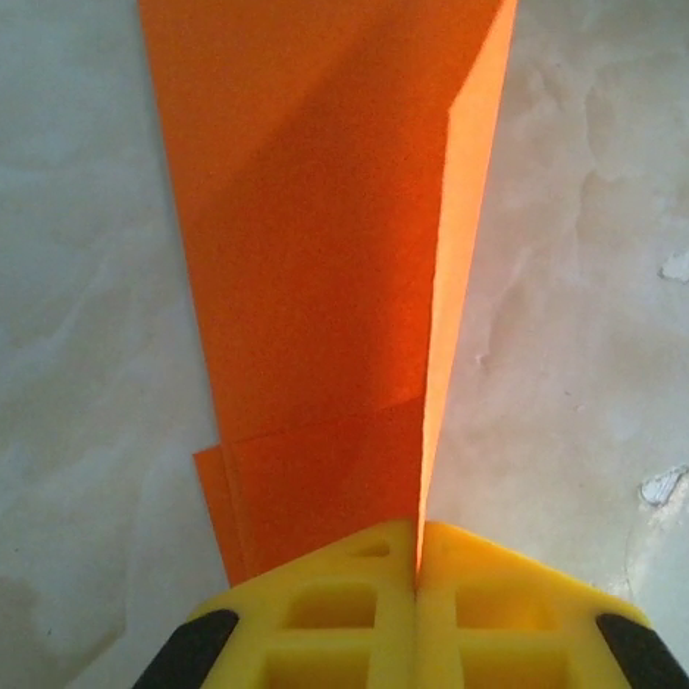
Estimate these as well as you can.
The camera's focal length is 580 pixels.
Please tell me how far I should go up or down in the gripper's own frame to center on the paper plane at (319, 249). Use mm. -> 37 mm up.
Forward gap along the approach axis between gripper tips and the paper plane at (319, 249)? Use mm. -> Roughly 45 mm.
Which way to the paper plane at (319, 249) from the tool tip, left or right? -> Left.
